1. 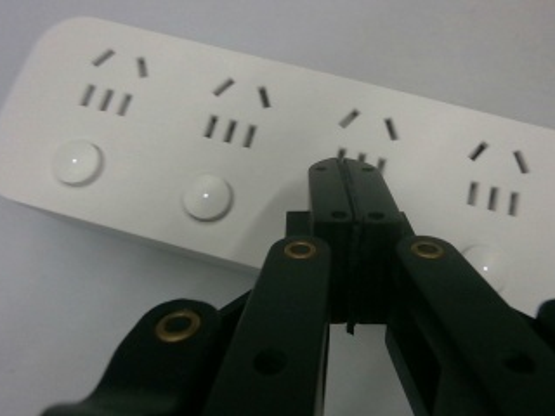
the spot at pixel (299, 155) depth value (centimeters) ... 11.8
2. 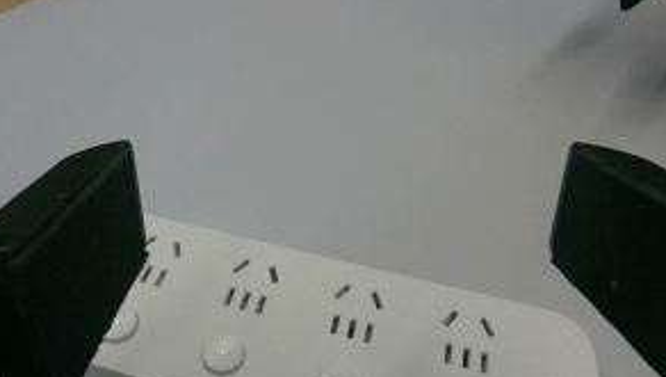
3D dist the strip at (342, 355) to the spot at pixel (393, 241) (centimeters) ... 8.4
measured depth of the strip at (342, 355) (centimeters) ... 17.9
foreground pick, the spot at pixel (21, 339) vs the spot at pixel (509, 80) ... spot at pixel (21, 339)
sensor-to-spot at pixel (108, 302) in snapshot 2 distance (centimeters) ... 8.2
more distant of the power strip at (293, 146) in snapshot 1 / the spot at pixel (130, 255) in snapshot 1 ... spot at pixel (130, 255) in snapshot 1
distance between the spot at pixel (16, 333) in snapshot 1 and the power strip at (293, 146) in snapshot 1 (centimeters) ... 12.0
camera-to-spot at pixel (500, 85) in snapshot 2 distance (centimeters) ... 34.4
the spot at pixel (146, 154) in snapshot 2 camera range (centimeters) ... 28.6
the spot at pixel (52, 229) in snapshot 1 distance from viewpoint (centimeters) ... 15.2
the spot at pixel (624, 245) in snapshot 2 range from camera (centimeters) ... 8.4
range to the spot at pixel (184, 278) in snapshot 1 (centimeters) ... 14.3
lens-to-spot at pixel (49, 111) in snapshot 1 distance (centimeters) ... 12.8
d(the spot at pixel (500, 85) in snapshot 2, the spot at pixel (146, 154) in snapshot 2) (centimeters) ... 23.6
